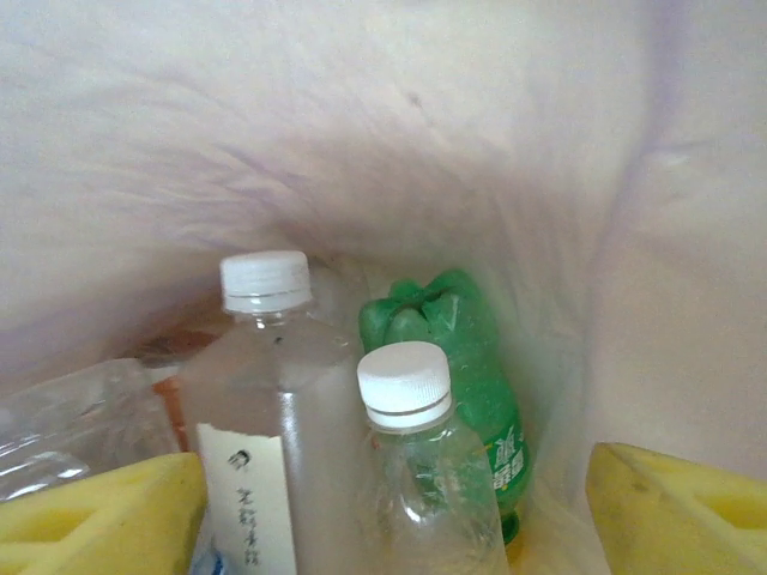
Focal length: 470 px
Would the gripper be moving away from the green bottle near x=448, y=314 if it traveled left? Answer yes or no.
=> yes
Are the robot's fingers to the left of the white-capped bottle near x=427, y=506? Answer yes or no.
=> yes
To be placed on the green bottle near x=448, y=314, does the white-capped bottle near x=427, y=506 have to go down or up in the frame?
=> up
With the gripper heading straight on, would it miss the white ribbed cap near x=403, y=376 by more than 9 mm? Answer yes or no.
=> yes
